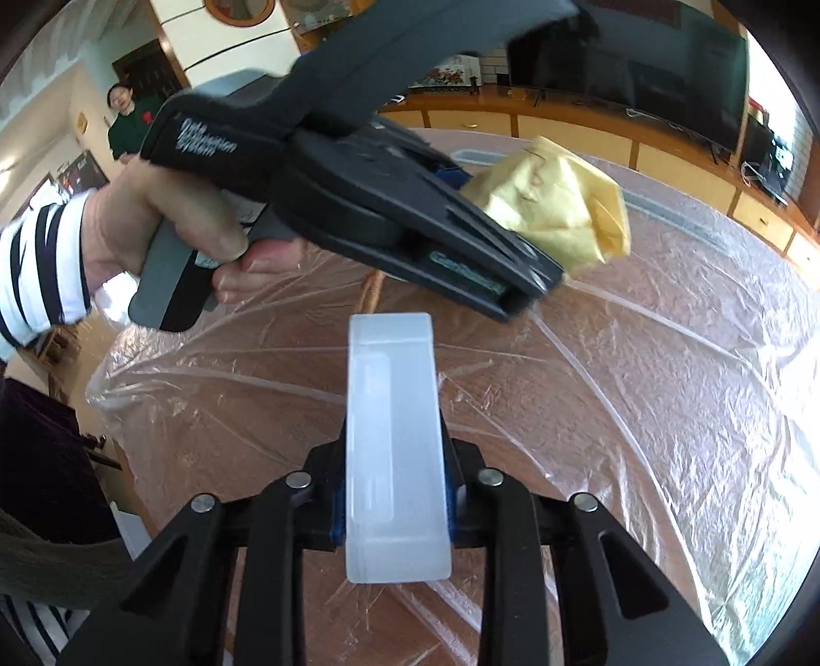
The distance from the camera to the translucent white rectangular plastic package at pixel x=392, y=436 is 3.3 inches.
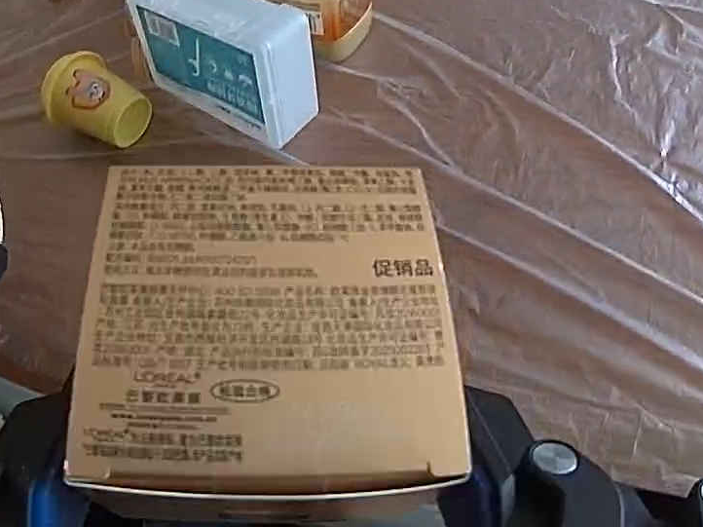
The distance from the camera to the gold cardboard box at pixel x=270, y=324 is 3.4 inches.
